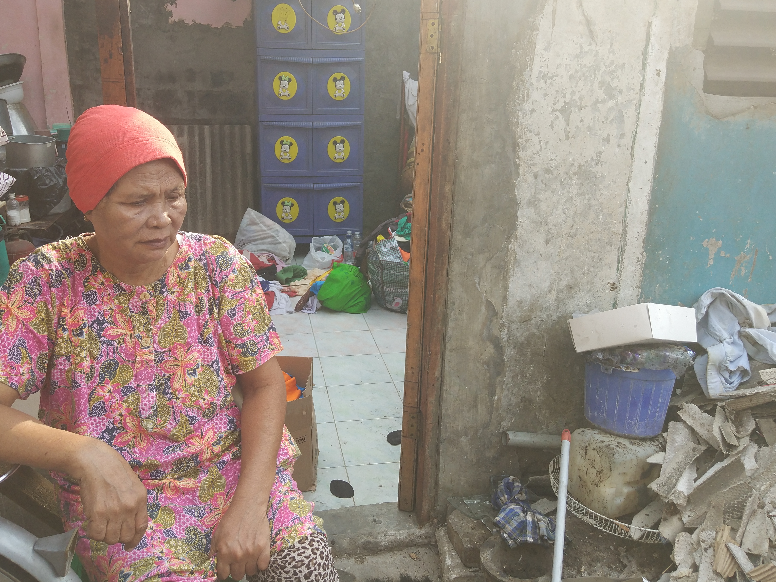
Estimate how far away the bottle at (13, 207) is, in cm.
283.1
